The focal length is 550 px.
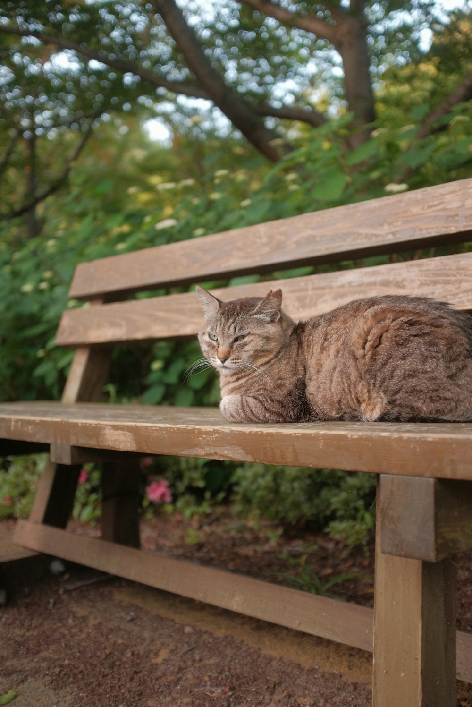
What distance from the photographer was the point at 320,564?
9.03ft

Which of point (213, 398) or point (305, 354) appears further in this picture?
point (213, 398)

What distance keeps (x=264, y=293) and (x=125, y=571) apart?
137 centimetres

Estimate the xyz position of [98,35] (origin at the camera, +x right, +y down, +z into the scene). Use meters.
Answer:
(-1.08, -2.50, 4.36)

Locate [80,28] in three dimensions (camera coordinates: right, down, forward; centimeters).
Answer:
(-119, -248, 423)

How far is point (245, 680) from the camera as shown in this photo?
70.0 inches

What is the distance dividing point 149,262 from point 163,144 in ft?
20.9

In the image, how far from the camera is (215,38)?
4.54m

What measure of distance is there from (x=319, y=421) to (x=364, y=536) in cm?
138

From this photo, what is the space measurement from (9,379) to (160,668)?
10.0ft

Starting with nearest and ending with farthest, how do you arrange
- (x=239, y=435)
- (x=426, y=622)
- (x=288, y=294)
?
(x=426, y=622) → (x=239, y=435) → (x=288, y=294)

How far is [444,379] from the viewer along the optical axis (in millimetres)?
1476

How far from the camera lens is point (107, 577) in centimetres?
272

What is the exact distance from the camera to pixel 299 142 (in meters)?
4.39

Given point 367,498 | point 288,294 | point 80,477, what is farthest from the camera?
point 80,477

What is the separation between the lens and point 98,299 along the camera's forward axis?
338 centimetres

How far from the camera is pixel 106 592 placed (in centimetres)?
259

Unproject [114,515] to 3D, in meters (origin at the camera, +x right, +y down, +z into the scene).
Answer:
(-0.59, 0.78, 2.67)

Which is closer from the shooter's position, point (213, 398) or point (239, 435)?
point (239, 435)

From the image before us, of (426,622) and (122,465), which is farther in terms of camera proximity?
(122,465)

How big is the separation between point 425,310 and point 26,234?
247 inches

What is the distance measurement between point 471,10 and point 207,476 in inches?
127

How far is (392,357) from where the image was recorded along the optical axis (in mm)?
1568
